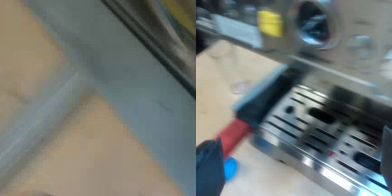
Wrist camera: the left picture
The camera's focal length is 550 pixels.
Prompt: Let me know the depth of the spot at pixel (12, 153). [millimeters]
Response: 485

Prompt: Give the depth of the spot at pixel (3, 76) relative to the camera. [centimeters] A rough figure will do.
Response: 53

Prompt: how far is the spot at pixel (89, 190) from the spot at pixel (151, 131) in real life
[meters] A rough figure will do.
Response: 0.10

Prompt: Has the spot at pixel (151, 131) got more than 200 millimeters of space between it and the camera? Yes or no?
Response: yes

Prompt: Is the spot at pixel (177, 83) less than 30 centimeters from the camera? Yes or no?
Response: no

